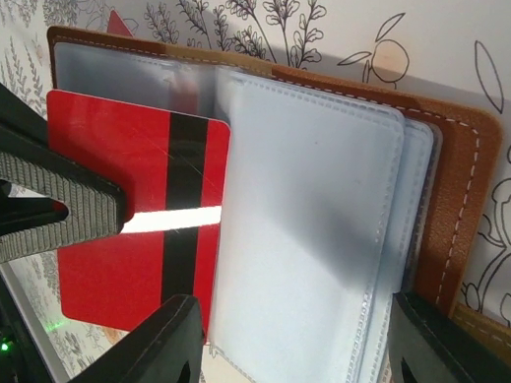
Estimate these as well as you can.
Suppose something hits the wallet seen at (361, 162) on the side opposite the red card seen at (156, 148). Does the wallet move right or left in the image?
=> left
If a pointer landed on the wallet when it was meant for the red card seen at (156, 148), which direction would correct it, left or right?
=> left
